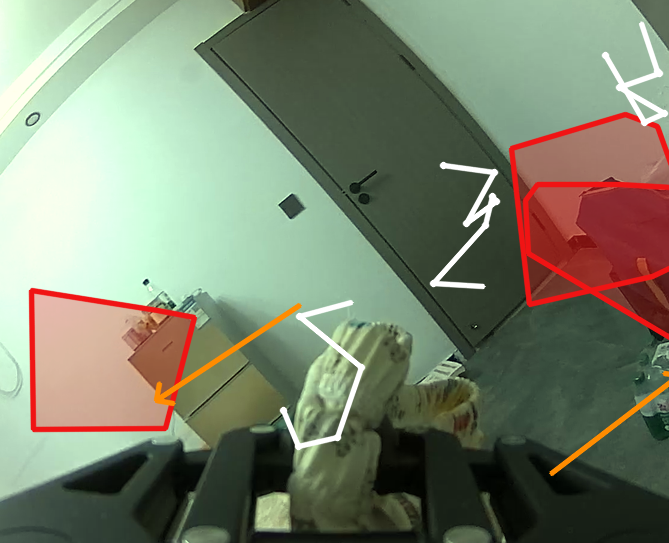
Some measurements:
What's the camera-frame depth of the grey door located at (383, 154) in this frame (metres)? 2.06 meters
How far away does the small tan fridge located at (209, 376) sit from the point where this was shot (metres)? 1.65 meters
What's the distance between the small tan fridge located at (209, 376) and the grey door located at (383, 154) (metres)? 1.28 meters
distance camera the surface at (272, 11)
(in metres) 2.04 meters
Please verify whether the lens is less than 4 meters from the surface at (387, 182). yes
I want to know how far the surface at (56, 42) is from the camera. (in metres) 1.77 meters
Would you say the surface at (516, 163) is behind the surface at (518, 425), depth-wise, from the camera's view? yes
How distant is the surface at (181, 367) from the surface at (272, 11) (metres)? 1.83 meters
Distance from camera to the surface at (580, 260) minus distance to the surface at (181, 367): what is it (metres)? 0.37 meters
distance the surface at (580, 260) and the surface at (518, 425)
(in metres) 1.07 meters
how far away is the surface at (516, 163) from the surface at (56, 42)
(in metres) 2.47 meters
